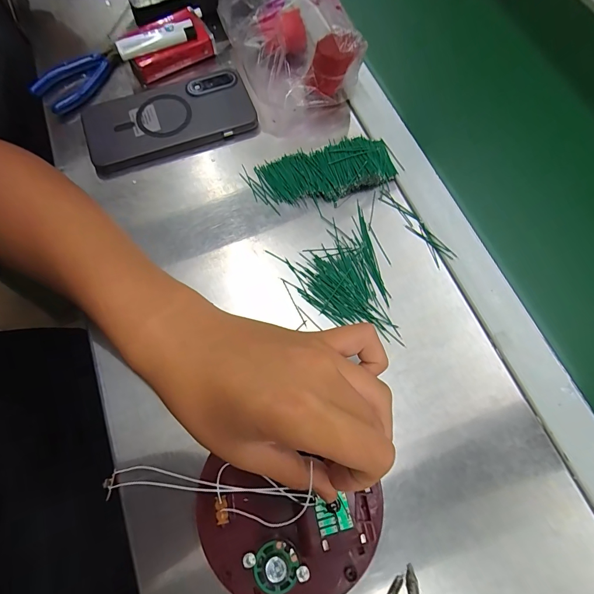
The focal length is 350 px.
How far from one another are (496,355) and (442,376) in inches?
1.88

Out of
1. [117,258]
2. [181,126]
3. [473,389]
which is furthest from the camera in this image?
[181,126]

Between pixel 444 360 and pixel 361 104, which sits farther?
pixel 361 104

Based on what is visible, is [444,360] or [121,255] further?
[444,360]

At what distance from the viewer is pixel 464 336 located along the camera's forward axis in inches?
11.18

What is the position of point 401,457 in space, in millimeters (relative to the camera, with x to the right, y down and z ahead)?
(75, 115, 253)

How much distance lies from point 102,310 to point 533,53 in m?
0.618

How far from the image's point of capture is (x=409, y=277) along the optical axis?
30.3cm

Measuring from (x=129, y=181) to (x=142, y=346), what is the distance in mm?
216

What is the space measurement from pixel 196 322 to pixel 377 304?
155mm

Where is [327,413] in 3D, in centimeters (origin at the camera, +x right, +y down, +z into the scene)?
(1.4, 5.4, 16.3)

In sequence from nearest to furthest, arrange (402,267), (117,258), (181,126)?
1. (117,258)
2. (402,267)
3. (181,126)

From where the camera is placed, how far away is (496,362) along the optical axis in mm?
277

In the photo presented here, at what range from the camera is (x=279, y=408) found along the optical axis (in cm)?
16.1

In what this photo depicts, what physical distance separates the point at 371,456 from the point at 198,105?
355mm

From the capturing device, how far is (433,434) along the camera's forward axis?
0.259m

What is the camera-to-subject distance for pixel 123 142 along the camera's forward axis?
0.345 meters

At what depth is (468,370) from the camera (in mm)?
274

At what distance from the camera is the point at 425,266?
1.006ft

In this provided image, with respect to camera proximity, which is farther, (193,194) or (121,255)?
(193,194)

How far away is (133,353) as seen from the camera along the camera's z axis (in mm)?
196

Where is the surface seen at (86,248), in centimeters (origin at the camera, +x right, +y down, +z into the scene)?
(-13.4, -3.1, 22.5)

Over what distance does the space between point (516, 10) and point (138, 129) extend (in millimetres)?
509
